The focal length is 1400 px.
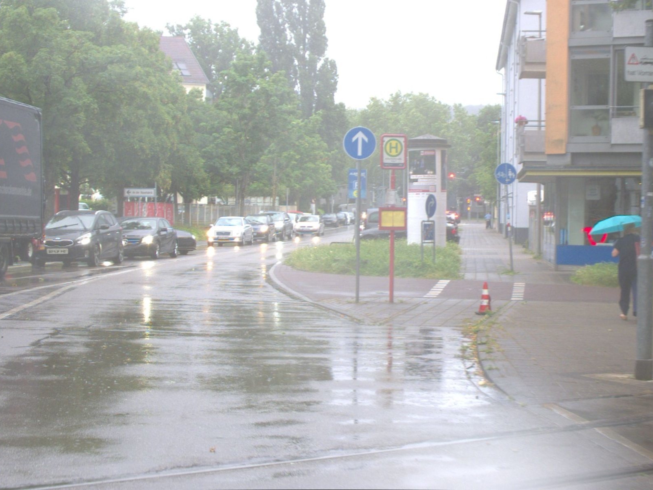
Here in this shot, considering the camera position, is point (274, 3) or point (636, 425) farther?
point (274, 3)

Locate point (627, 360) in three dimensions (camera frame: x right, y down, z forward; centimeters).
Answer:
(334, 127, 1549)

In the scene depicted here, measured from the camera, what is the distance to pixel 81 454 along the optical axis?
9.04 meters

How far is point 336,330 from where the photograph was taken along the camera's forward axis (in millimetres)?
25128

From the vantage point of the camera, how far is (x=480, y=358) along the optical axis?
1580 centimetres

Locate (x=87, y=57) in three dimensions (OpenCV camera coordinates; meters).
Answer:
(-8.24, -6.41, 48.23)

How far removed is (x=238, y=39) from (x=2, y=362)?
11.7 meters

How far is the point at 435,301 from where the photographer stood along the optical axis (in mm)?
26459

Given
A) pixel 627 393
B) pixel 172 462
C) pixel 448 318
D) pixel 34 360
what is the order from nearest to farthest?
pixel 172 462
pixel 627 393
pixel 34 360
pixel 448 318

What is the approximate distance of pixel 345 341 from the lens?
981 inches

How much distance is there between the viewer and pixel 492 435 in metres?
10.3

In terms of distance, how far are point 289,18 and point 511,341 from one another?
30.5ft

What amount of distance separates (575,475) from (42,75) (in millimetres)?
40182

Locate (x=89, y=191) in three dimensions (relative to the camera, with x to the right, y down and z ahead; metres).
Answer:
(-12.94, -2.91, 76.15)

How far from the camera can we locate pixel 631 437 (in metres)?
10.2

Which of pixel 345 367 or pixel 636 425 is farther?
pixel 345 367

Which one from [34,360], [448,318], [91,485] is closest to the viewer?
[91,485]

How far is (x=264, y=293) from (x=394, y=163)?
3329 millimetres

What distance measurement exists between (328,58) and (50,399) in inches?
558

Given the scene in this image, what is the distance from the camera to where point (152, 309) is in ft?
216

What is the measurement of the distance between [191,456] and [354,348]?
1597 centimetres

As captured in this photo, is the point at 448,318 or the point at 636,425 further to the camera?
the point at 448,318

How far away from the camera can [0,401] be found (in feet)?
37.5
